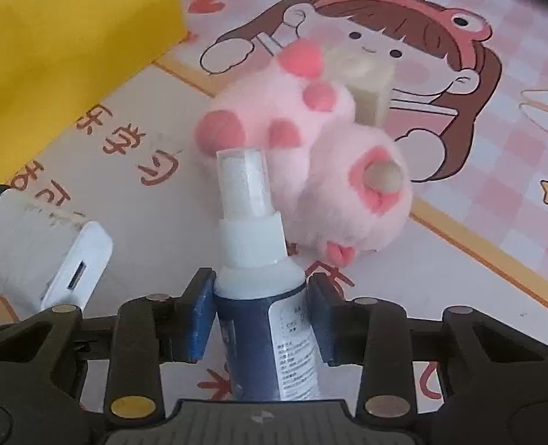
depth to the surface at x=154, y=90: 29 centimeters.
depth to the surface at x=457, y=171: 24 centimeters.
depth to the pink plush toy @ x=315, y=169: 17 centimeters.
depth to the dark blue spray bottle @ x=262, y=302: 13 centimeters.
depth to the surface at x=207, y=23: 33 centimeters.
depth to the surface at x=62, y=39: 23 centimeters.
